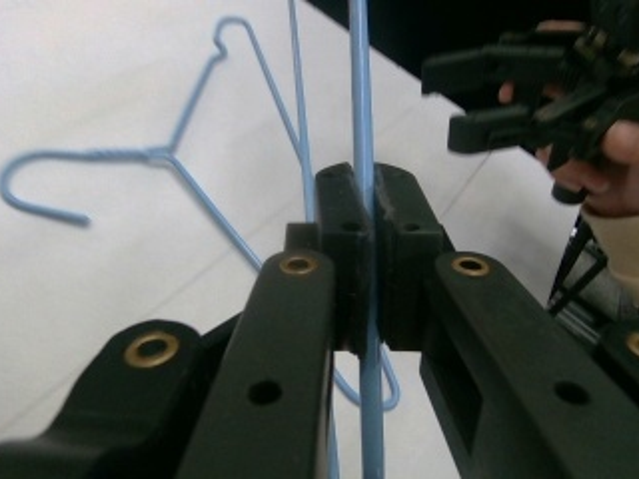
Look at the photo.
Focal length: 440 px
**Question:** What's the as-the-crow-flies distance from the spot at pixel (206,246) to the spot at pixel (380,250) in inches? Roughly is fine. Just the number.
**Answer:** 8

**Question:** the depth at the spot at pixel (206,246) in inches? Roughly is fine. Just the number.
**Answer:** 11

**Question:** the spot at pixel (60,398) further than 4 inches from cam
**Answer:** Yes.

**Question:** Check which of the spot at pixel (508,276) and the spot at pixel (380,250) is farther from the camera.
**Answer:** spot at pixel (380,250)

